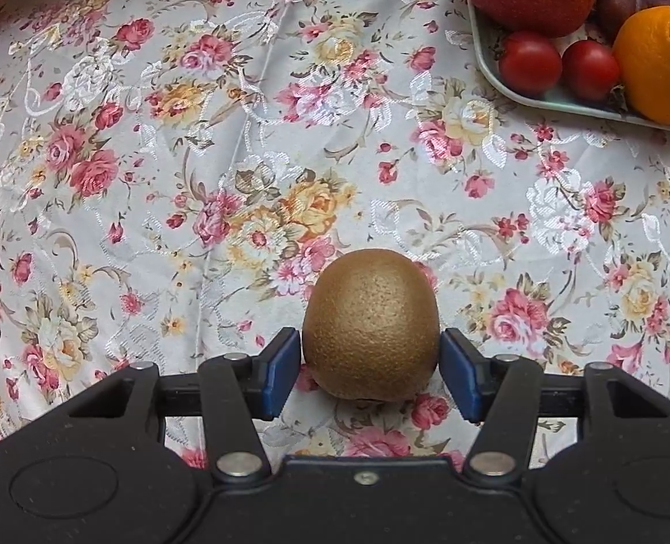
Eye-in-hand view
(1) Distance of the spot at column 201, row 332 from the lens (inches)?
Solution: 7.1 in.
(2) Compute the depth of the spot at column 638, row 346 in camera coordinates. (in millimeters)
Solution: 178 mm.
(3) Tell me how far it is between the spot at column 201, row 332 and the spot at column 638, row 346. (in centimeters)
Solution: 21.2 cm.
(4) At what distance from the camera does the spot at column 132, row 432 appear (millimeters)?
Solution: 68 mm.
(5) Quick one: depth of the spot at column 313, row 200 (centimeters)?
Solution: 18.8 cm.
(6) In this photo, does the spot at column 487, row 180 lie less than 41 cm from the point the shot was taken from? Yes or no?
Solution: Yes.
